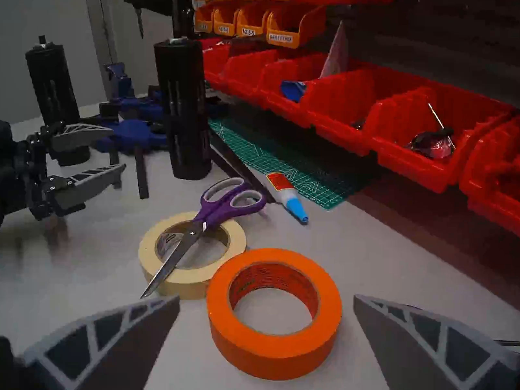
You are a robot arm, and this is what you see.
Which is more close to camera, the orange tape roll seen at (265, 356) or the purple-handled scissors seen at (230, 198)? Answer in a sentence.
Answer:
From the camera's viewpoint, the closer of the orange tape roll seen at (265, 356) and the purple-handled scissors seen at (230, 198) is the orange tape roll.
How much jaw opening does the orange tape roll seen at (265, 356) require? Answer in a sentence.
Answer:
The physical width of the orange tape roll seen at (265, 356) comes out to 10.7 cm.
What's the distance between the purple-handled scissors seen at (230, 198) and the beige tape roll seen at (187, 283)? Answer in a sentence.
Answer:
A string stretched from the purple-handled scissors seen at (230, 198) to the beige tape roll seen at (187, 283) would measure 13.0 cm.
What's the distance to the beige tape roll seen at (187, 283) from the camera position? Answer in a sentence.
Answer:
The range from the camera to the beige tape roll seen at (187, 283) is 29.3 cm.
